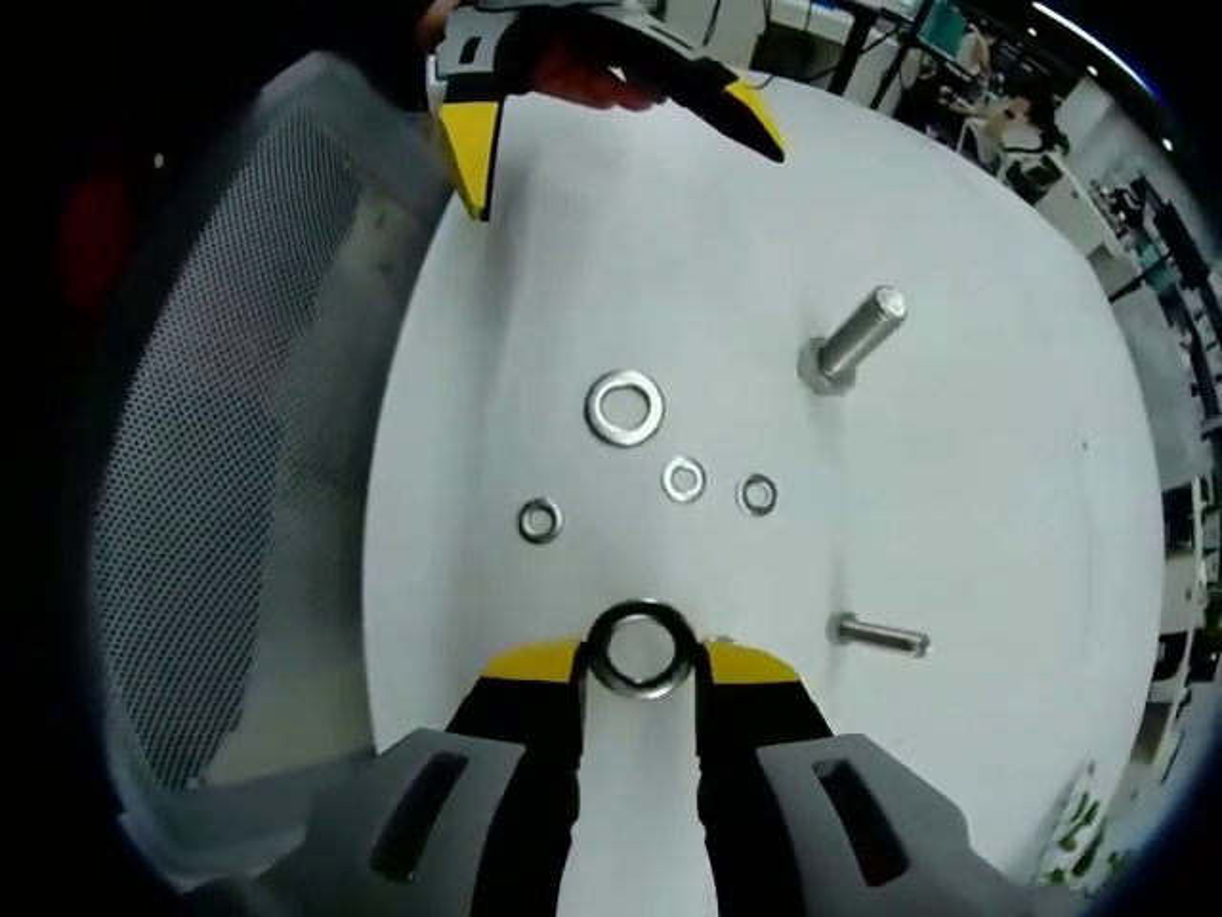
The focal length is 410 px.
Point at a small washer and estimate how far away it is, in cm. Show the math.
Position in the image: (684, 495)
Edges: (668, 464), (700, 496)
Apparent size = √((700 - 668)² + (496 - 464)²) = 45 px
Physical size ≈ 2.0 cm
Distance = focal length · physical size / apparent size = 410 · 2.0 / 45 = 18.2 cm
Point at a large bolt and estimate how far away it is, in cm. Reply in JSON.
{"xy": [829, 362], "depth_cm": 17.1}
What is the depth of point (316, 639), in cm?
14.9
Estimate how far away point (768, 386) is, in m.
0.19
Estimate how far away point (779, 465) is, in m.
0.18
